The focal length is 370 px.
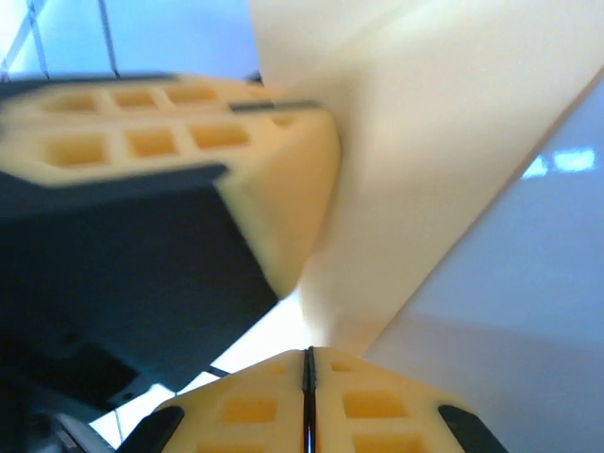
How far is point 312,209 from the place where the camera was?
8.1cm

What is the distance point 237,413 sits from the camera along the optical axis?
0.229ft

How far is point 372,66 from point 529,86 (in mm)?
32

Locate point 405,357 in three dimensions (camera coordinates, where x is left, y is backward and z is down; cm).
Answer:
(-2.5, -8.9, 3.0)

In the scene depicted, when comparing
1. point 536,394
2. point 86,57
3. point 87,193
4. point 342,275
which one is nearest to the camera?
point 87,193

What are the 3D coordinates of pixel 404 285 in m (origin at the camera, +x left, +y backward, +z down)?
(-0.024, -0.086, 0.013)

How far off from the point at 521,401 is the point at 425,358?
2.0 cm

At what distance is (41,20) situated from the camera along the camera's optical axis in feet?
0.716

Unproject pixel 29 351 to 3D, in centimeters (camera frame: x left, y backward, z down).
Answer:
(4.7, -6.3, 2.1)

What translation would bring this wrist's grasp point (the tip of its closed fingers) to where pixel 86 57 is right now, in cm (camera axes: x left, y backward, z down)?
(11.0, -9.2, -12.1)

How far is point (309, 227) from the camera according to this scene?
8.0 cm

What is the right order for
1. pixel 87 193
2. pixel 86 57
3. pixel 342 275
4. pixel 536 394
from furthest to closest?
pixel 86 57, pixel 342 275, pixel 536 394, pixel 87 193

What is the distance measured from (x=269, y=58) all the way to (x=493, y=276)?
0.256 feet

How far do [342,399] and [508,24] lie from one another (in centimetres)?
7.2

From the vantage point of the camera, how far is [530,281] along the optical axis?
6.8 cm

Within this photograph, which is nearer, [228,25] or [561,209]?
[561,209]

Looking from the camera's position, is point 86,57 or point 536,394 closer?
point 536,394

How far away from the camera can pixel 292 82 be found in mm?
98

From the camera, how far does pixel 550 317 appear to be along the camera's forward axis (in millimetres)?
67

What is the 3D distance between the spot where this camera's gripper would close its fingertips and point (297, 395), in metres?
0.027

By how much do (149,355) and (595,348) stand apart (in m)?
0.081

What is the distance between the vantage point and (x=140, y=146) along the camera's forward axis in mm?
66

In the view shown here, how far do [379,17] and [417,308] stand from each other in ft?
0.210

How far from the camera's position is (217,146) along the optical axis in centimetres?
7.3

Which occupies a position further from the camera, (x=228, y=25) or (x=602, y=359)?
(x=228, y=25)

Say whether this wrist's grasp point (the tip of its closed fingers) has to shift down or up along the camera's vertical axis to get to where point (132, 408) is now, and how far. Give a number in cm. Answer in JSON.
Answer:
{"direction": "down", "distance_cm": 7.7}

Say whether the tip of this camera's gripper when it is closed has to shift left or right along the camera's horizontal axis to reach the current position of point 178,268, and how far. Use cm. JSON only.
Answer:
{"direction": "left", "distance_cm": 2.2}
